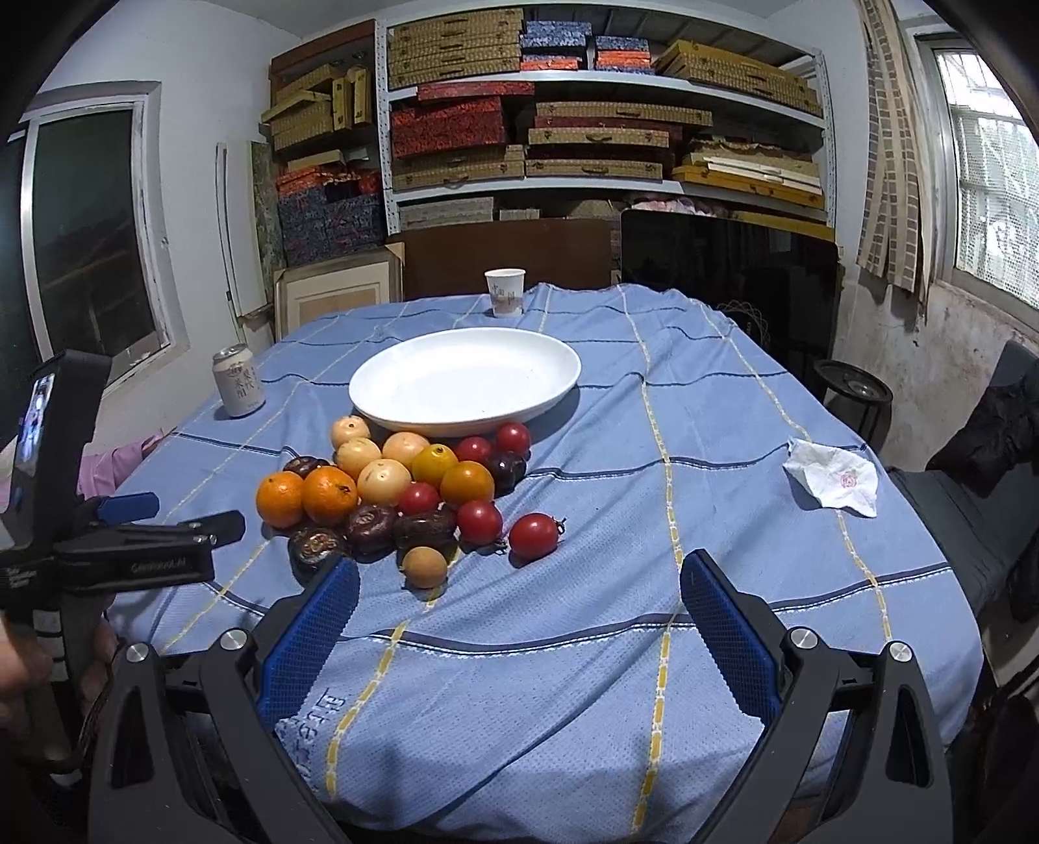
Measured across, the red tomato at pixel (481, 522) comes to 30 millimeters.
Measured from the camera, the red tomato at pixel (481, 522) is 255 millimeters away.
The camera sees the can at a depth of 423 millimeters.
